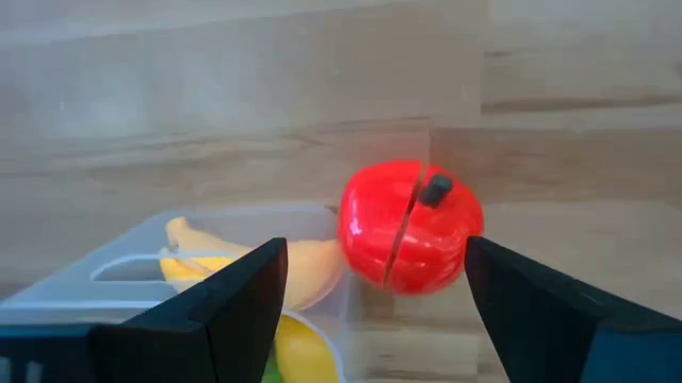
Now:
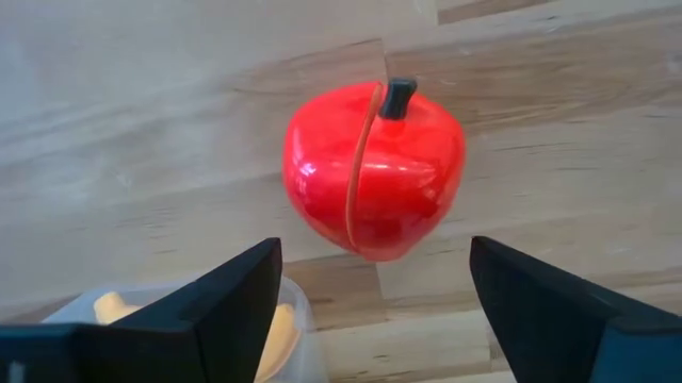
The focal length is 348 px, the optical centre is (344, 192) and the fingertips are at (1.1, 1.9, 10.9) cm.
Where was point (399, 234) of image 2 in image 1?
[422, 288]
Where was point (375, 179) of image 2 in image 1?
[411, 249]
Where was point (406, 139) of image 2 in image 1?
[437, 224]
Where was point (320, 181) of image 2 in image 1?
[366, 241]
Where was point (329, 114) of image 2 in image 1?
[380, 190]
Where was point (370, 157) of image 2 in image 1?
[409, 232]
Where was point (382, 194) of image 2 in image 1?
[414, 260]
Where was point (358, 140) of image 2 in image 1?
[401, 218]
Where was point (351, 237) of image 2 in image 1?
[386, 285]
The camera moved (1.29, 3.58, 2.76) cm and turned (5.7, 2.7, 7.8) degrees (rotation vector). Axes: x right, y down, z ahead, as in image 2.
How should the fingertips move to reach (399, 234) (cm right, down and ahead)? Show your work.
In image 1: (422, 288)
Lens distortion: small
Without the rotation = (422, 288) rotated by (-5.7, -2.7, -7.8) degrees = (422, 314)
Disparity in y = 314 - 234 = 80 px
Pixels from centre = 314 - 192 = 122 px
Depth = (focal length * move down - pixels from centre * move ahead) / disparity = (348 * 3.58 - 122 * 2.76) / 80 = (1245.84 - 336.72) / 80 = 909.12 / 80 = 11.4 cm
Right of the camera = (x - centre x) * depth / focal length = (399 - 344) * 11.4 / 348 = 1.8 cm
Down from the camera = (y - centre y) * depth / focal length = (234 - 192) * 11.4 / 348 = 1.4 cm
Offset = (right, down, depth) - fingertips = (1.8, 1.4, 11.4) - (1.1, 1.9, 10.9) = (0.7, -0.5, 0.5) cm
Between the fingers? maybe
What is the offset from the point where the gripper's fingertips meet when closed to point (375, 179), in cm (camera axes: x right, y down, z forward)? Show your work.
In image 1: (411, 249)
Lens distortion: small
Without the rotation = (411, 249) rotated by (-5.7, -2.7, -7.8) degrees = (405, 276)
Disparity in y = 276 - 179 = 97 px
Pixels from centre = 276 - 192 = 84 px
Depth = (focal length * move down - pixels from centre * move ahead) / disparity = (348 * 3.58 - 84 * 2.76) / 97 = (1245.84 - 231.84) / 97 = 1014 / 97 = 10.5 cm
Right of the camera = (x - centre x) * depth / focal length = (375 - 344) * 10.5 / 348 = 0.9 cm
Down from the camera = (y - centre y) * depth / focal length = (179 - 192) * 10.5 / 348 = -0.4 cm
Offset = (right, down, depth) - fingertips = (0.9, -0.4, 10.5) - (1.1, 1.9, 10.9) = (-0.2, -2.3, -0.4) cm
Between the fingers? no
